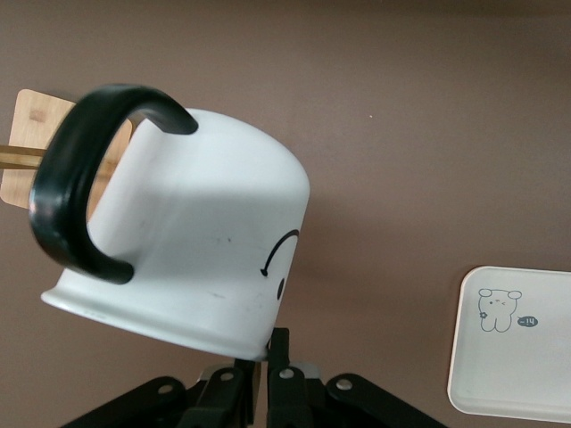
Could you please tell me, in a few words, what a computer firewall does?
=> Filters network traffic
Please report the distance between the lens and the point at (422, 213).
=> Looks like 472 mm.
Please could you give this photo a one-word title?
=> Grasp
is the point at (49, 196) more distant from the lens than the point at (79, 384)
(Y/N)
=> N
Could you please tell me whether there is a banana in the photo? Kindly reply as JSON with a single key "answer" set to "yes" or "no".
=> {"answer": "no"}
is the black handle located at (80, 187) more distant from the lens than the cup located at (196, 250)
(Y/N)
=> N
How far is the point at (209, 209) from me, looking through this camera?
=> The point at (209, 209) sits about 122 mm away.
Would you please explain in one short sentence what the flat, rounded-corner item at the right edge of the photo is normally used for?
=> It is normally used for holding or carrying small items or food.
